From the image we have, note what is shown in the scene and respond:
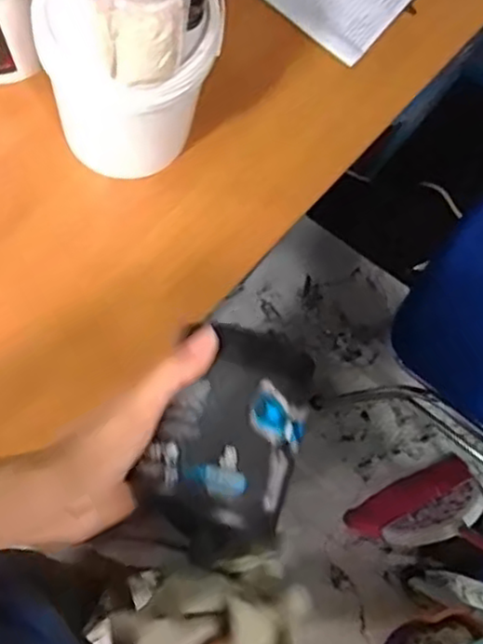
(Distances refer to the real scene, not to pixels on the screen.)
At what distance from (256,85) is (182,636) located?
797 millimetres

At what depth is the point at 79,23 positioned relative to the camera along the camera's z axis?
0.785 meters

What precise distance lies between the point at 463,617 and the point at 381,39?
1.001 meters

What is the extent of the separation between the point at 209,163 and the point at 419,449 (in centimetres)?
107.2

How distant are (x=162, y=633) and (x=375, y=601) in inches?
54.00

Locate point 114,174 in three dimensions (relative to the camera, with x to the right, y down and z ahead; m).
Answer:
(-0.169, -0.191, 0.893)

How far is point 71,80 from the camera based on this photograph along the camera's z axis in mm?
819

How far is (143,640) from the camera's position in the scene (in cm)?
35.8

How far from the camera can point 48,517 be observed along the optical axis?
400mm

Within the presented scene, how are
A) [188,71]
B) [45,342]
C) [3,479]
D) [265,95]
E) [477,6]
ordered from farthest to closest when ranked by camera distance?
1. [477,6]
2. [265,95]
3. [45,342]
4. [188,71]
5. [3,479]

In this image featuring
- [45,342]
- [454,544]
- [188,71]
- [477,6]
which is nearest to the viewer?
[188,71]

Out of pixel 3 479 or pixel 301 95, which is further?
pixel 301 95

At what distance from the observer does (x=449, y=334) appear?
1302 mm

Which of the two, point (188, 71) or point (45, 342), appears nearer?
point (188, 71)

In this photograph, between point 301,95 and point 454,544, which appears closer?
point 301,95

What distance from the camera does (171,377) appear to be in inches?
15.57

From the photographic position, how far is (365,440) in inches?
67.68

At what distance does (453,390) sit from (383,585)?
0.569 m

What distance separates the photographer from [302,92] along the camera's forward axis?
38.86 inches

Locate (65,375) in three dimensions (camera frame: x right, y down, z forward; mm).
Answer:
(-220, 68, 832)

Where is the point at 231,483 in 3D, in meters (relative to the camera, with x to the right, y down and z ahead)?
(-0.006, 0.090, 0.376)

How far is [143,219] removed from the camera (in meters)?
0.887

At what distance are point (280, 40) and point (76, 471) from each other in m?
0.802
